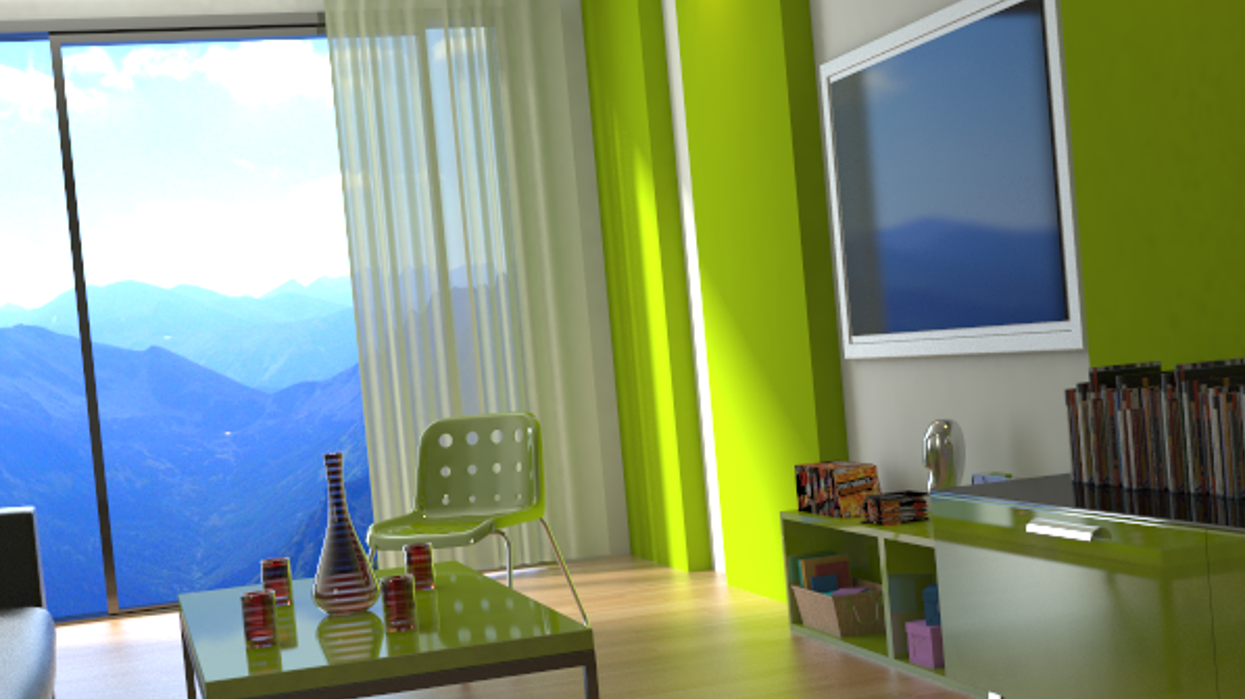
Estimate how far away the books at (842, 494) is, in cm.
566.9
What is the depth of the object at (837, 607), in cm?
570.2
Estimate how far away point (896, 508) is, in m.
5.24
